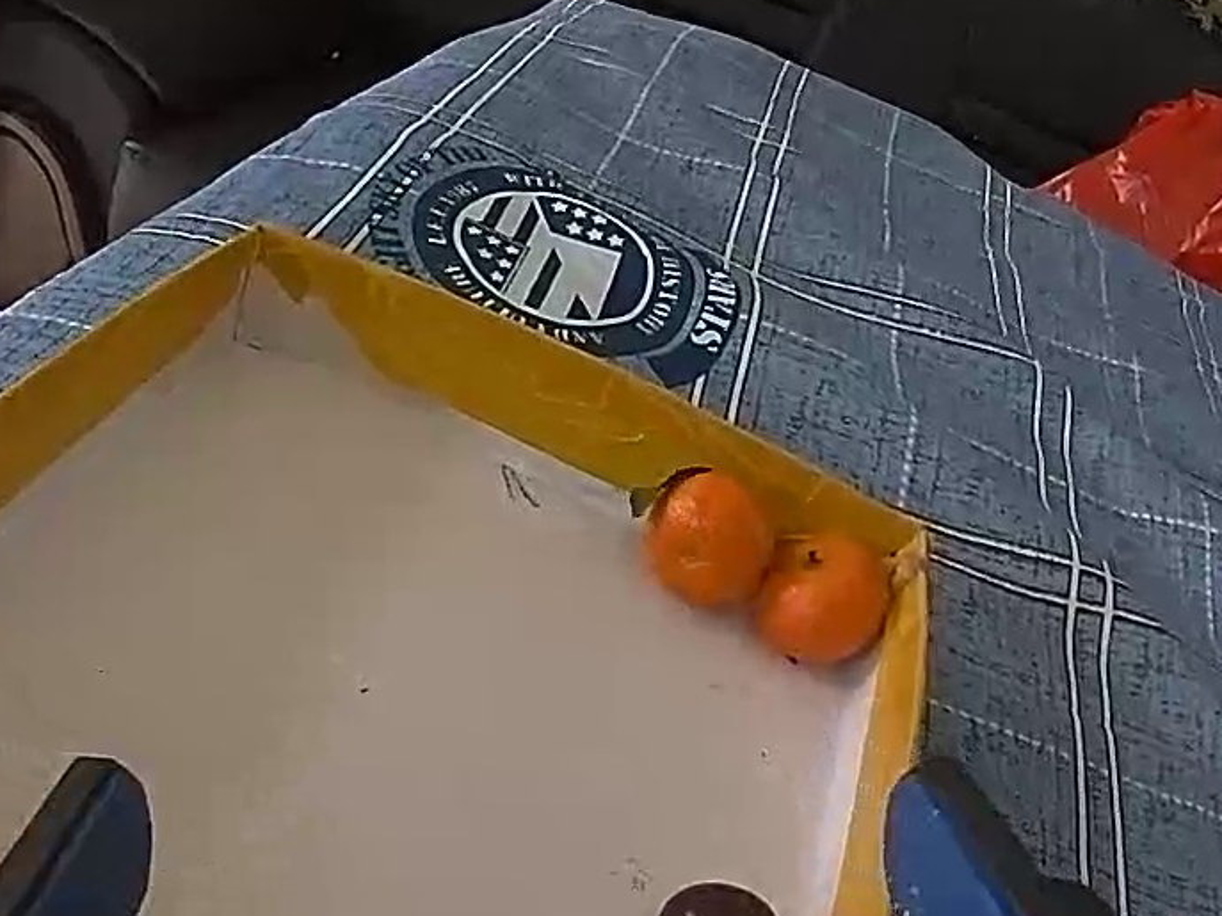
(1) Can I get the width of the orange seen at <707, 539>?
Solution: Best guess: 3.7 cm.
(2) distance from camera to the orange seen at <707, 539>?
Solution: Estimated at 30.3 cm.
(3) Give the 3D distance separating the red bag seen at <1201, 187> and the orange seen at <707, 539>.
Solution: Roughly 104.8 cm in a straight line.
